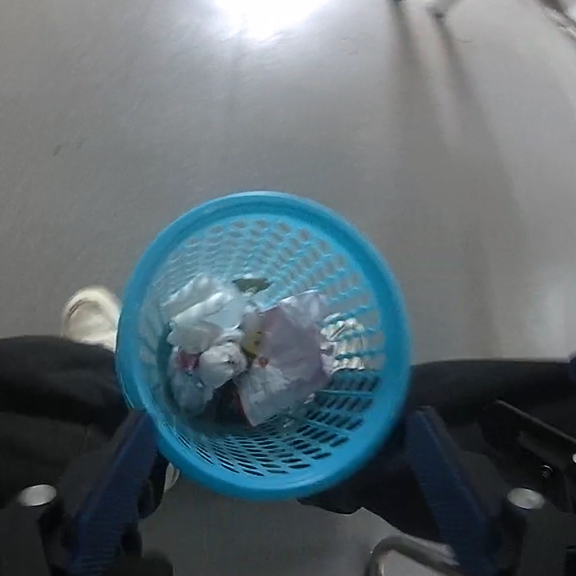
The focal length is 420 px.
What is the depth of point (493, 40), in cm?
105.0
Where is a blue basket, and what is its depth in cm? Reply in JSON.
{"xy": [284, 239], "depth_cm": 42.9}
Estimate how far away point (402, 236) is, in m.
0.728
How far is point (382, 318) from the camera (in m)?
0.408
